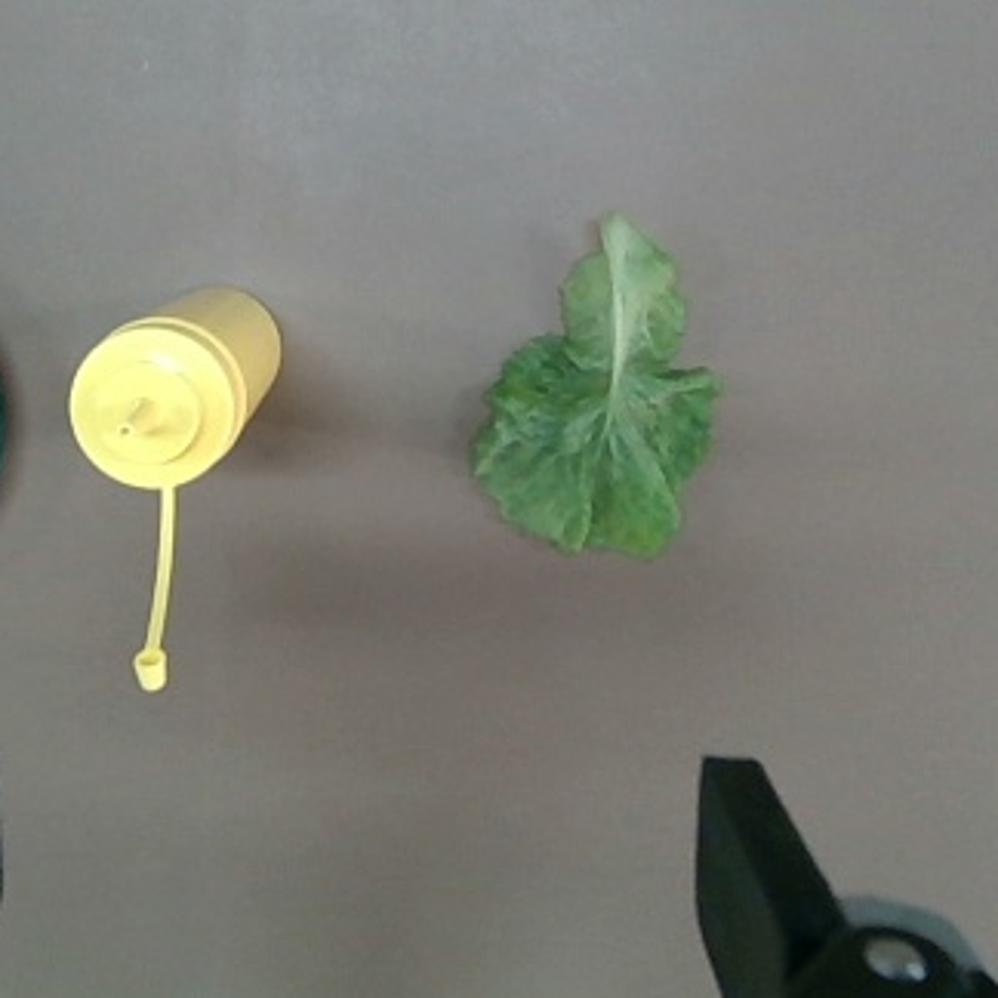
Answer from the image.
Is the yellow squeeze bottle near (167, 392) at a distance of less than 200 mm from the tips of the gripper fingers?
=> No
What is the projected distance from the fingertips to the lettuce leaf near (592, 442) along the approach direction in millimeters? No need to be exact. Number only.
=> 426
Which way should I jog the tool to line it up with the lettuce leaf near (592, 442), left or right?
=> right
